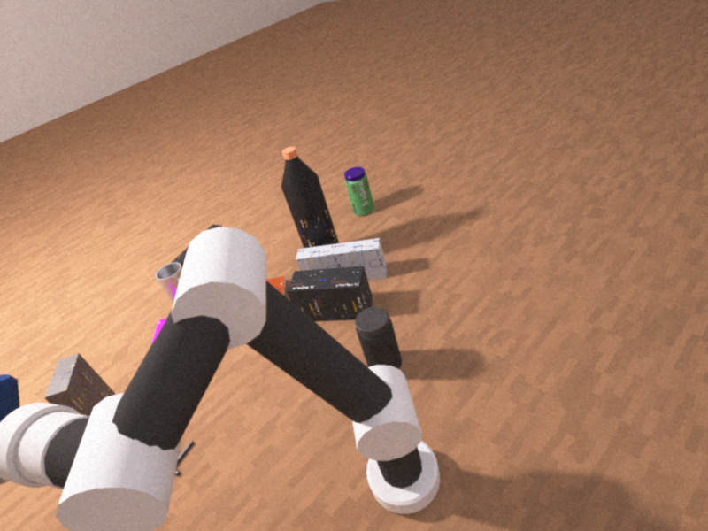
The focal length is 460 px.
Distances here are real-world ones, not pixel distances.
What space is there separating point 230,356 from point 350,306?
28.5 cm

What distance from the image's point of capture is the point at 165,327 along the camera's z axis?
41.4 centimetres

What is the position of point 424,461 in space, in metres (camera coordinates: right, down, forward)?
(0.105, 0.291, 0.690)

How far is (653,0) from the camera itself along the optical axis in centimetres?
220.5

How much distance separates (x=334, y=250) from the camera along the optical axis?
1067 mm

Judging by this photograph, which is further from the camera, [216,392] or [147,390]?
[216,392]

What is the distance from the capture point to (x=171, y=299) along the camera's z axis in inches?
46.56

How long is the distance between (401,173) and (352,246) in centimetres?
49.4

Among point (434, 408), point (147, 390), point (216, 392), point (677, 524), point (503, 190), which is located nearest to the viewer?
point (147, 390)

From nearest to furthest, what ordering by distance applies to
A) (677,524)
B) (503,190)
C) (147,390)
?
(147,390), (677,524), (503,190)

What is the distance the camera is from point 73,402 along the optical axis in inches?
30.84

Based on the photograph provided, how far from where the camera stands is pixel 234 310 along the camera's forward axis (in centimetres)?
41.2

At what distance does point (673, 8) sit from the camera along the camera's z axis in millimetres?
2058

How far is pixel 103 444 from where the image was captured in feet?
1.23

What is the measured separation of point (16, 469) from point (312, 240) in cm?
75.4

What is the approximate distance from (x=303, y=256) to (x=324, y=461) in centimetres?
46.9

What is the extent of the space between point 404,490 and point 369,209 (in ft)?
2.64

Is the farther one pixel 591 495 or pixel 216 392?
pixel 216 392

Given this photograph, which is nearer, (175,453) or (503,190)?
(175,453)

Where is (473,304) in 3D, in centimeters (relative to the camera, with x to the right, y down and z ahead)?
(24.8, 8.1, 95.9)

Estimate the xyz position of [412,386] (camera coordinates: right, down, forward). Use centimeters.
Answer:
(10.6, 21.8, 83.9)

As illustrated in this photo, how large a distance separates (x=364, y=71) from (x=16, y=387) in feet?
7.34

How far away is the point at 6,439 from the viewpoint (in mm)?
433
